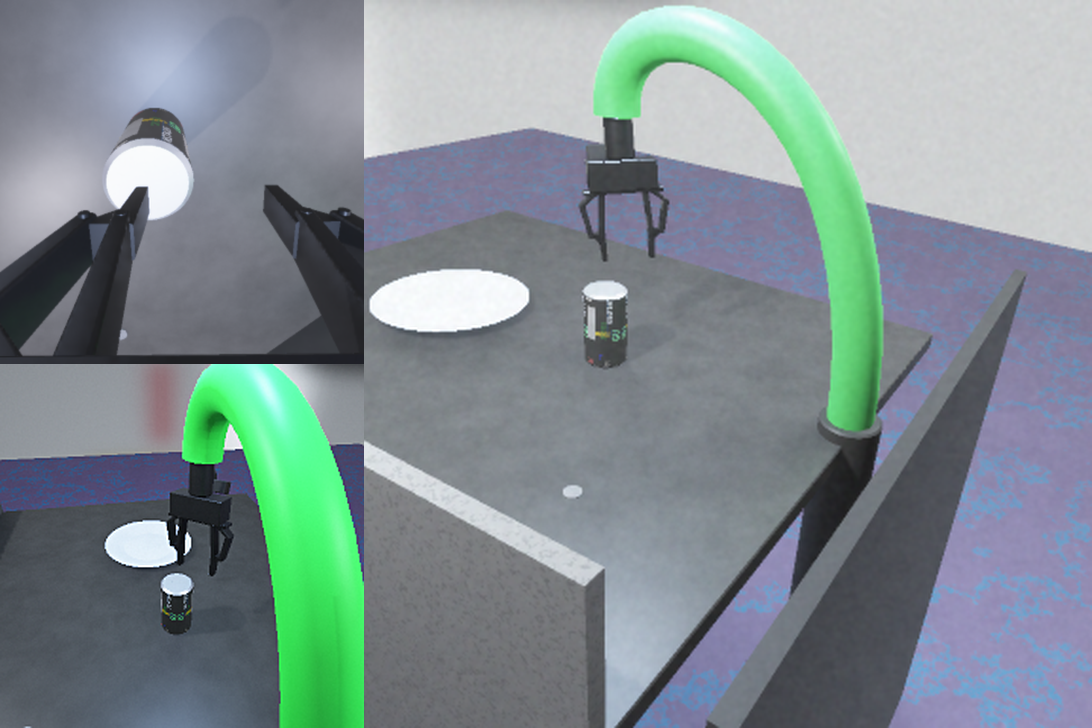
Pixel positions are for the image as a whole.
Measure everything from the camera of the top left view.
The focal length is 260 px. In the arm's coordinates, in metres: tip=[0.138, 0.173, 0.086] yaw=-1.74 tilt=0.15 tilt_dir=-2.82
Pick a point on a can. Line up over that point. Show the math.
Can: pixel (150, 163)
Where the gripper would land: (186, 125)
Gap right in the image ≈ -0.032 m
Gap up in the image ≈ 0.005 m (measured in the arm's xy plane; from this camera angle, the point appears below the landing spot)
Image right, in the arm's axes = (cos(yaw), sin(yaw)) = (cos(-1.74), sin(-1.74)) = (-0.168, -0.986)
Image up, in the arm's axes = (-sin(yaw), cos(yaw)) = (0.986, -0.168)
Move = gap right × image right + gap up × image up = -0.032 × (-0.168, -0.986) + 0.005 × (0.986, -0.168) = (0.010, 0.031) m
Goal = tip + move = (0.138, 0.173) + (0.010, 0.031) = (0.148, 0.204) m
Length of the move = √(0.010² + 0.031²) = 0.033 m
Lined up before moving (within 0.02 m)? 0.033 ≥ 0.02, so no
